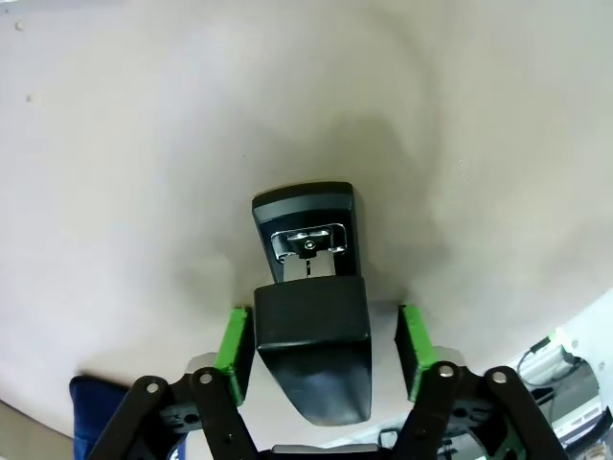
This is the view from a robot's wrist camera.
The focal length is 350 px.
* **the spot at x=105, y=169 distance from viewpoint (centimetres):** 10.3
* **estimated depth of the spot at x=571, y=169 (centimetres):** 10.6
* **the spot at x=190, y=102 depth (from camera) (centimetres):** 9.1
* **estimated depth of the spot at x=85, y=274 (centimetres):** 13.2
